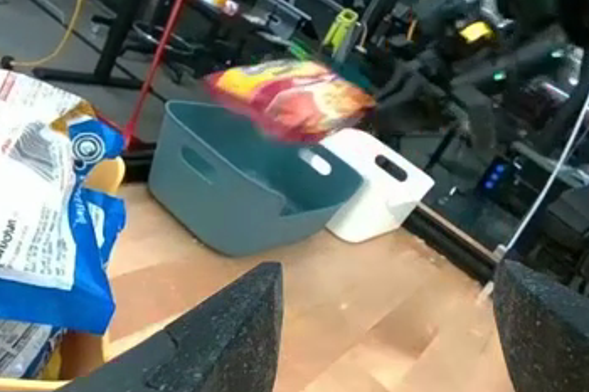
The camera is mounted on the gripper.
Query: How far from the tips of my gripper is the red-edged packet?
Options: 34.3 centimeters | 72.2 centimeters | 152.1 centimeters
Result: 34.3 centimeters
